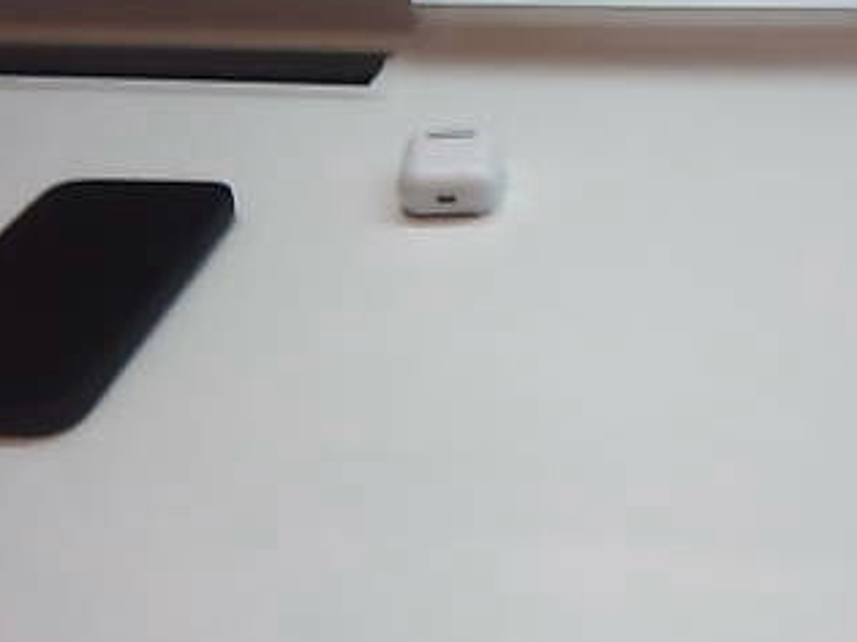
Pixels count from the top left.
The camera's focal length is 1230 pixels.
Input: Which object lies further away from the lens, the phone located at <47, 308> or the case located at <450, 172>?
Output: case
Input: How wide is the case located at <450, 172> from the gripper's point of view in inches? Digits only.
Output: 1.7
